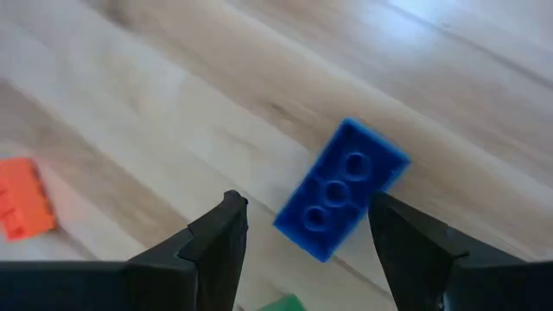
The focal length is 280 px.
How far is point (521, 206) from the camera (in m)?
0.122
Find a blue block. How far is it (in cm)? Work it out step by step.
Pixel: (340, 200)
Edges: (301, 248), (379, 136)
Size in pixels = √((379 - 301)² + (248 - 136)²) = 136 px
True size ≈ 6.5 cm
Depth = focal length × true size / size in pixels = 280 × 6.5 / 136 = 13.4 cm
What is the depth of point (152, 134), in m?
0.185
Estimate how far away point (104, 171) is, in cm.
20.8
